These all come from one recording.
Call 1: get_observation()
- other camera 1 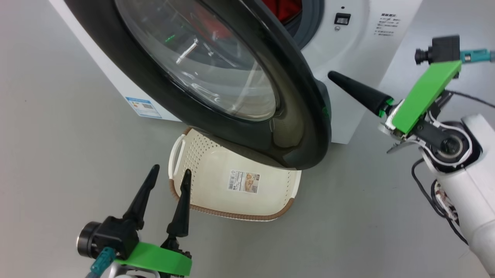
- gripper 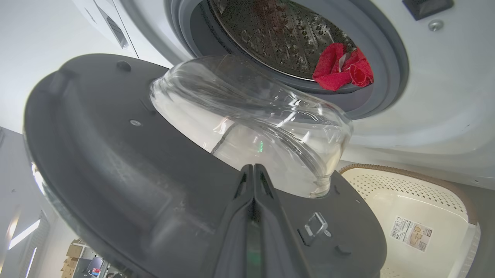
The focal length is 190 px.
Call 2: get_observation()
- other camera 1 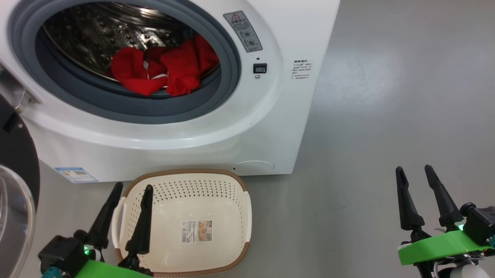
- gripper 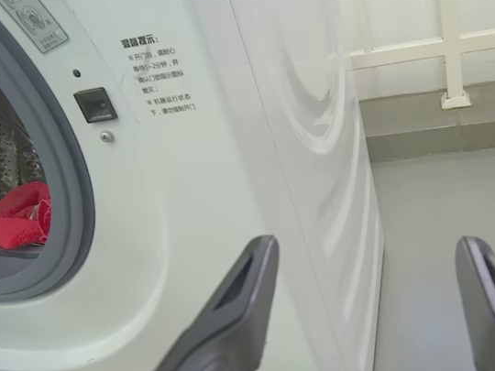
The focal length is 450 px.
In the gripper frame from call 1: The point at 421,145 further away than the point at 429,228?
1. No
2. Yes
1

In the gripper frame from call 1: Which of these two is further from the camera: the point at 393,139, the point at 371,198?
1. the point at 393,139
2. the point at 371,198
2

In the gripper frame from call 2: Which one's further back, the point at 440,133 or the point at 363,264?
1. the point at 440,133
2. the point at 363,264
1

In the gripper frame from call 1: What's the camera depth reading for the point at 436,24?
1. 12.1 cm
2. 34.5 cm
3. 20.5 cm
1

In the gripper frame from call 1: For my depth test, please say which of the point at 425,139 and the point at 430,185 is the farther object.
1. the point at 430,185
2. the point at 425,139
1

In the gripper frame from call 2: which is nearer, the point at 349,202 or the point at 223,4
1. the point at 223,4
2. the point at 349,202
1

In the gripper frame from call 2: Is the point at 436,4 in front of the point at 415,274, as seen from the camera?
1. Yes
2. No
2

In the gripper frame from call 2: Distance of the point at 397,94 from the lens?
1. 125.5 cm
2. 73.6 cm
1

